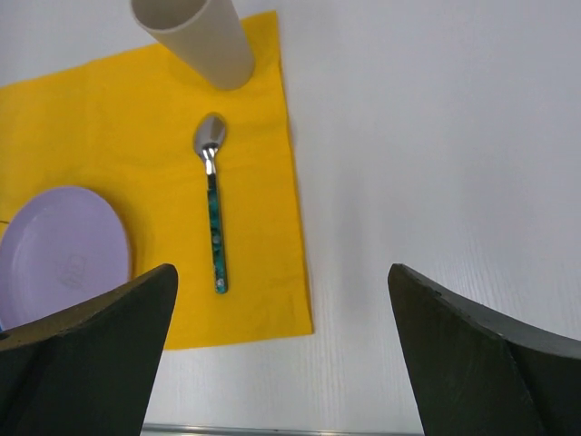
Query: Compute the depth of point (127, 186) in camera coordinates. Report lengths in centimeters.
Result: 42.7 cm
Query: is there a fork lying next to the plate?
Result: No, there's no fork in view.
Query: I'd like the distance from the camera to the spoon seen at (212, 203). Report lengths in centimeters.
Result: 39.0 cm
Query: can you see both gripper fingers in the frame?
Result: Yes, both dark fingers show at the bottom corners.
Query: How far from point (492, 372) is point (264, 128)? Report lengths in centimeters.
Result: 35.4 cm
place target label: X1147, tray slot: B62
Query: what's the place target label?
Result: The place target label is X1147.
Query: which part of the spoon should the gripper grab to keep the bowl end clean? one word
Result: Handle
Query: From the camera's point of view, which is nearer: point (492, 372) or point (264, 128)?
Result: point (492, 372)
